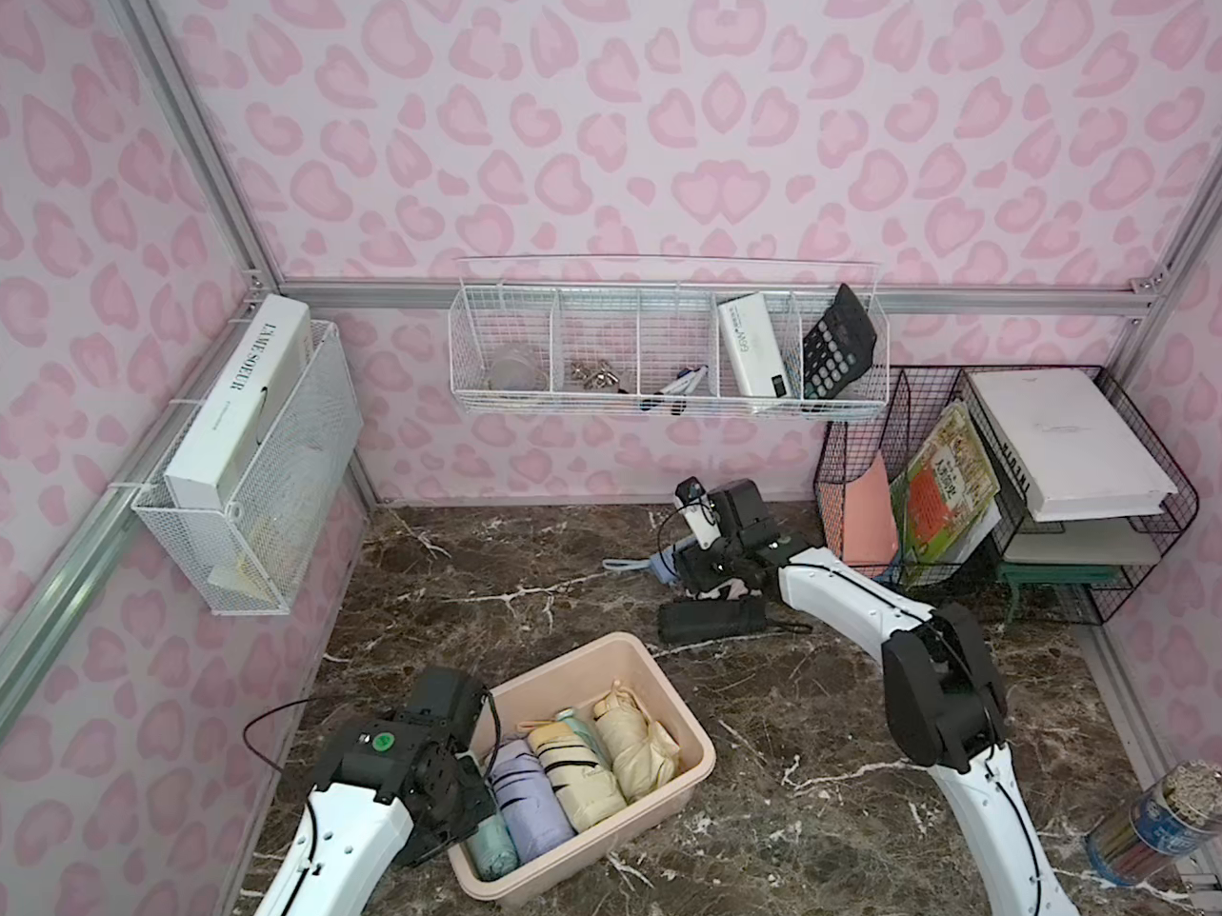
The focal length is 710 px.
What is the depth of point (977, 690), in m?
0.642
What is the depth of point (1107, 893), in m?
0.826
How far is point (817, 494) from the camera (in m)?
1.234
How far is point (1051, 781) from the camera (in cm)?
91.2
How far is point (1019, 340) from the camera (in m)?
1.045
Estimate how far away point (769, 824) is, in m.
0.880
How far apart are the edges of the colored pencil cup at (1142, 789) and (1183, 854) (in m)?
0.073
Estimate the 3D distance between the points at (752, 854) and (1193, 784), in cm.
46.8
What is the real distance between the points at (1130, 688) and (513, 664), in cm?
90.0
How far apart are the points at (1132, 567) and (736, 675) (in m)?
0.581
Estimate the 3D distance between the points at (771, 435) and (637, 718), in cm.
52.8
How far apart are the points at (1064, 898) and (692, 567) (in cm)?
54.4
